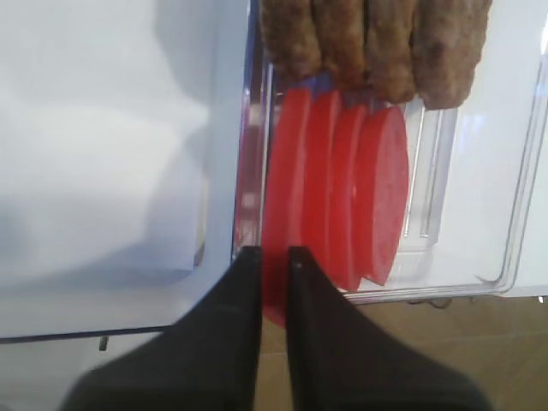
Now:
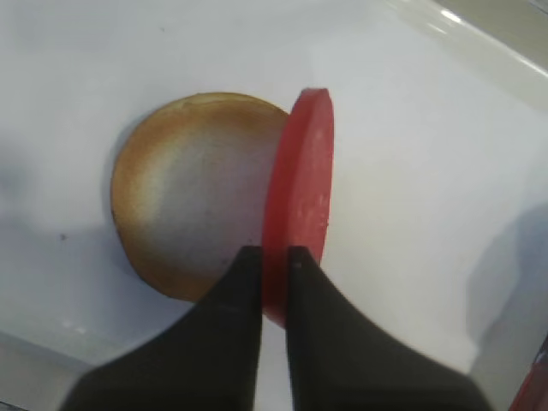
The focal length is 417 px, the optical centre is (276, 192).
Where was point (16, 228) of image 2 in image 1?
out of view
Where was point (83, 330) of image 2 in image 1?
out of view
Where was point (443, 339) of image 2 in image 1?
[163, 109]
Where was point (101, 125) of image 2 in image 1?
out of view
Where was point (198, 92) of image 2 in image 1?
out of view
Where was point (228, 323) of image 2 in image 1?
on the gripper
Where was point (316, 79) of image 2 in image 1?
out of view
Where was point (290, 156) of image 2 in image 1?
moved
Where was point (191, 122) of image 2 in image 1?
out of view
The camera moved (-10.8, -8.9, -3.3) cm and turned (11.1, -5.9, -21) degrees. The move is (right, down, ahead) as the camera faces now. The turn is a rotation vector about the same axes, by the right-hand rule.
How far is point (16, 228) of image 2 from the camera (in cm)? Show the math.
Match in image 1: out of view, so can't triangulate
Depth ≈ 18.0 cm
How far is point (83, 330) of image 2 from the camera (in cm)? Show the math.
Match in image 1: out of view, so can't triangulate
Depth ≈ 19.0 cm
